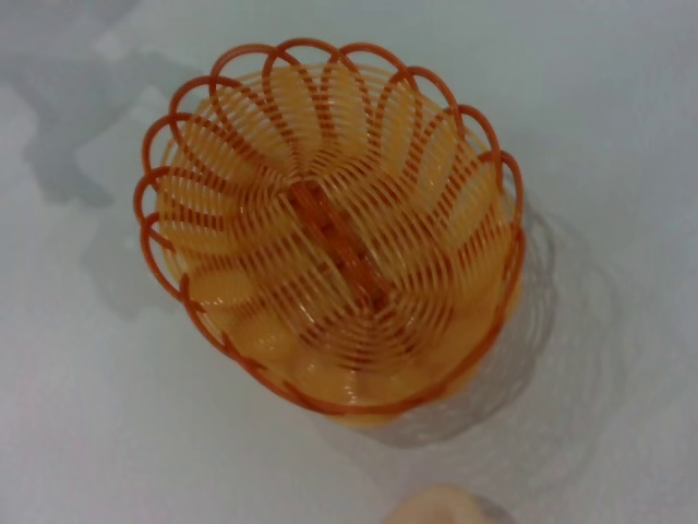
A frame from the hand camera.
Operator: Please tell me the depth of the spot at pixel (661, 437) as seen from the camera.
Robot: 9.7 inches.
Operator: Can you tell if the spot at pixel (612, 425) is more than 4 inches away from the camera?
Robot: yes
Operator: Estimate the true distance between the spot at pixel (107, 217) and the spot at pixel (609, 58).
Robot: Around 10.9 inches, point to point.
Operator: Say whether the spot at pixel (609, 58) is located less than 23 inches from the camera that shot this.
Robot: yes
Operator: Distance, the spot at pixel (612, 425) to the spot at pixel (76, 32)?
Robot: Best guess: 15.8 inches.
